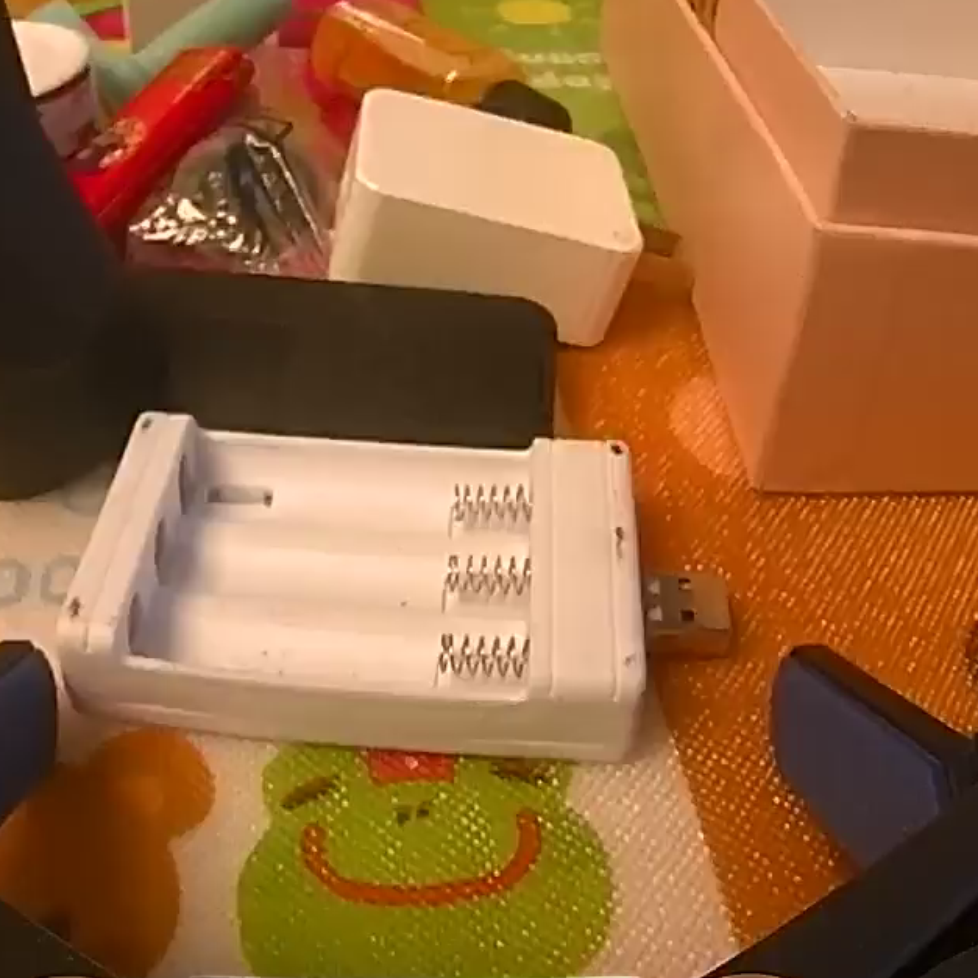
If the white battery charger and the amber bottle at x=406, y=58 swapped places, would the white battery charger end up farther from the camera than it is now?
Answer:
yes
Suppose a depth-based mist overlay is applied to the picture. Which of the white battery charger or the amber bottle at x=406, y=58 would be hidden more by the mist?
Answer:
the amber bottle
